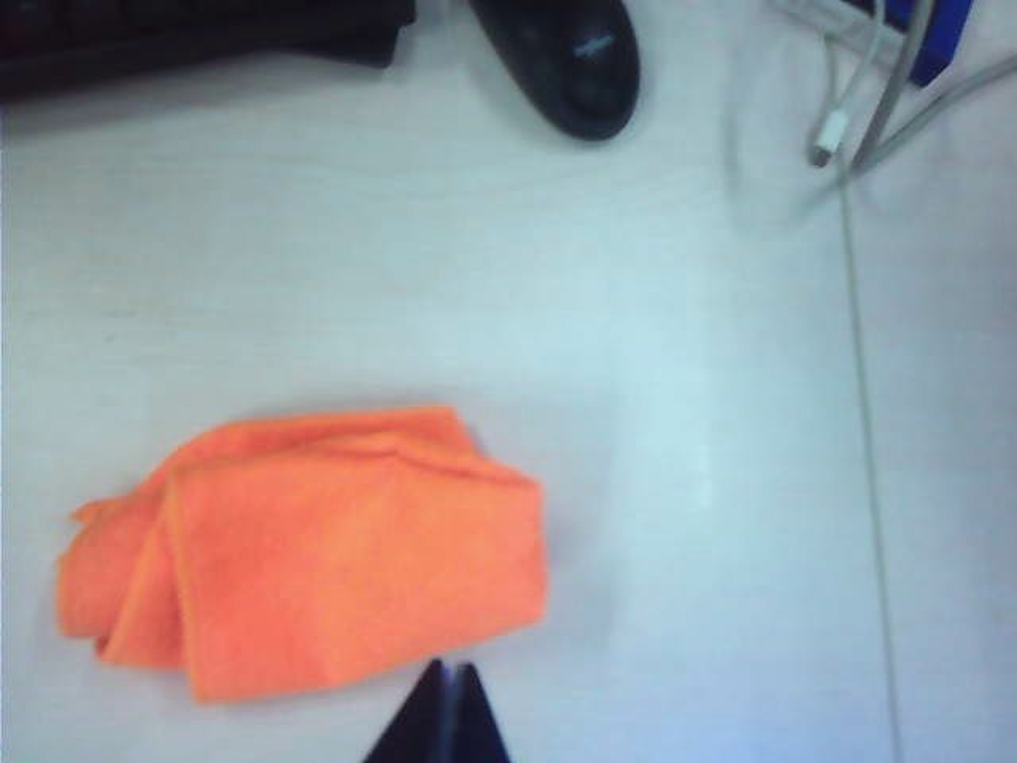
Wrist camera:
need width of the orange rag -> 0.101 metres.
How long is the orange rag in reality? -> 0.163 metres.
